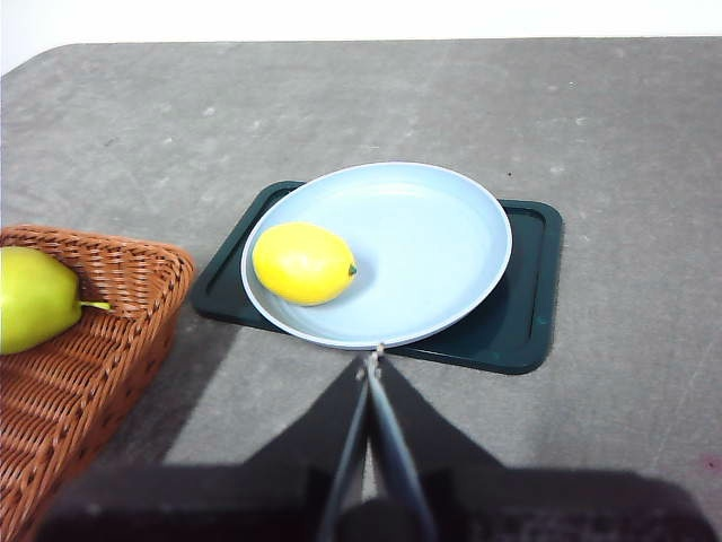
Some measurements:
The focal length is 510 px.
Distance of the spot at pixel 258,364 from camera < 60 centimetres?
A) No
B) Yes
B)

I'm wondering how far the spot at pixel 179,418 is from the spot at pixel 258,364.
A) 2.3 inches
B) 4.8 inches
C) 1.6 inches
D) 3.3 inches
A)

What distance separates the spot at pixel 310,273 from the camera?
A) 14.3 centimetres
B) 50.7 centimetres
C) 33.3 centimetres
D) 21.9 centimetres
C)

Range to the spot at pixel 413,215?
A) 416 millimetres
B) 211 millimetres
A)

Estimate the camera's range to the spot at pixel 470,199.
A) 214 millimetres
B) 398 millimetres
B)

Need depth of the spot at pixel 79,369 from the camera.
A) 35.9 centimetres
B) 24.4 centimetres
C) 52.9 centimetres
A)

